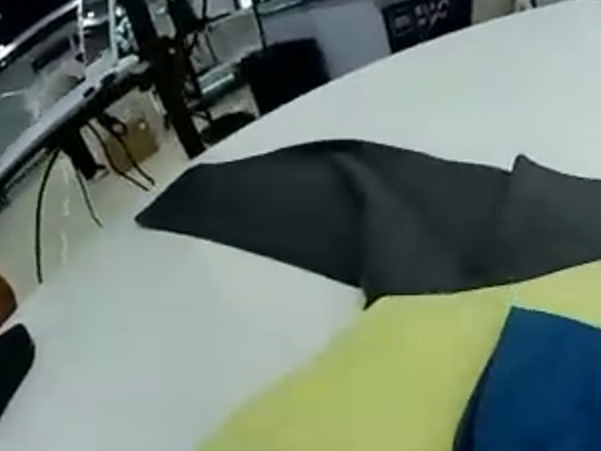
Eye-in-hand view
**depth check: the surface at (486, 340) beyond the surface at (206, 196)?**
no

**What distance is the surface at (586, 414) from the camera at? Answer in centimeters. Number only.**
9.8

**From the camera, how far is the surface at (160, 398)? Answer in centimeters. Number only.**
18.9

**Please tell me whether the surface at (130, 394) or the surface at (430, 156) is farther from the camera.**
surface at (430, 156)

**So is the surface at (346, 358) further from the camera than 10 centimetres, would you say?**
yes

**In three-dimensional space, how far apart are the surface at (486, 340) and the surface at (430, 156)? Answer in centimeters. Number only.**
14.8

